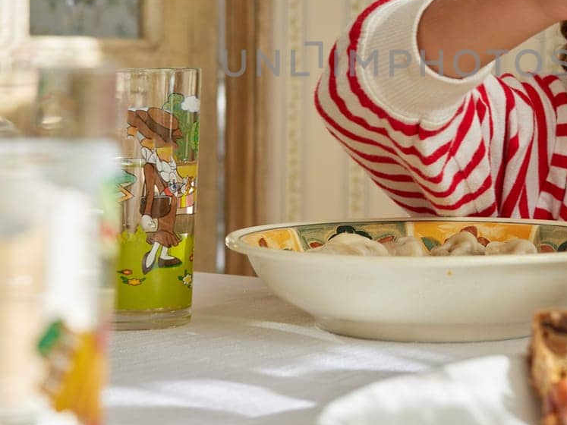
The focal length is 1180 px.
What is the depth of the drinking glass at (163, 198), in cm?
63.9
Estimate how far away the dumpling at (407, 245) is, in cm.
65.7
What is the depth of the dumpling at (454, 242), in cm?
65.2
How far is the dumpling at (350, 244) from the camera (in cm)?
63.7
